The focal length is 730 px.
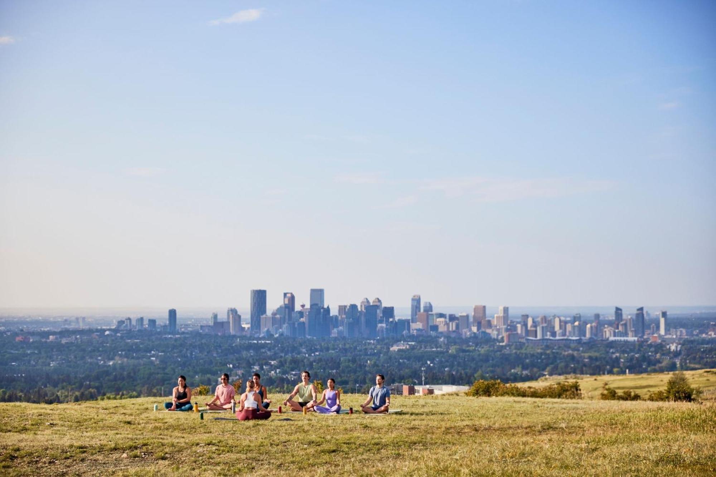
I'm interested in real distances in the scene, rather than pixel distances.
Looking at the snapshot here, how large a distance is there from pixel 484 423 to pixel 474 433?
79.8 inches

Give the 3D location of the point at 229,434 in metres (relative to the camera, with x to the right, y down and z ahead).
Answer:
(-3.24, 4.95, 18.45)

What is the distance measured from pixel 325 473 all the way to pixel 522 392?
118ft

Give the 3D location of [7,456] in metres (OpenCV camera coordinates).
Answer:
(-7.47, 4.64, 15.64)

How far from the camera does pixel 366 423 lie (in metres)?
21.0

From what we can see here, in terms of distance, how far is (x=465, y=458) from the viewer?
1515 cm

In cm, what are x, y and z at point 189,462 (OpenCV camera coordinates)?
(-352, 468, 1534)

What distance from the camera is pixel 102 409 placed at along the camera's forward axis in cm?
2473

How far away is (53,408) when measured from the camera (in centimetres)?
2512

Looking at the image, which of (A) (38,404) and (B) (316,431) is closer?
(B) (316,431)

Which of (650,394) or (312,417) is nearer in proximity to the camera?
(312,417)

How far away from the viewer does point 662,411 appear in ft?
76.4

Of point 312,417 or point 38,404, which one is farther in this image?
point 38,404

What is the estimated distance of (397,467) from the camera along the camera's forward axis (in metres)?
14.6

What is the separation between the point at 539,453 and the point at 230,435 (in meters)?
7.59

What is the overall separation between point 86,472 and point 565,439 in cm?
1111

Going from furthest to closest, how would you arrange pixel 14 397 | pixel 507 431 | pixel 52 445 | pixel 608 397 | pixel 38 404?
pixel 14 397 > pixel 608 397 > pixel 38 404 > pixel 507 431 > pixel 52 445

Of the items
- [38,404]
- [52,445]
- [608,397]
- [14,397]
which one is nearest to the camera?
[52,445]

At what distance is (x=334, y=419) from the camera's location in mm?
21797

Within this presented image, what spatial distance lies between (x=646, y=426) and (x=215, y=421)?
12.1 meters

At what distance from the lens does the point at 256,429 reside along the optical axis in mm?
19391

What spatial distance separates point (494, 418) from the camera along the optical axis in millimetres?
23156

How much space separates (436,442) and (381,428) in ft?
8.36
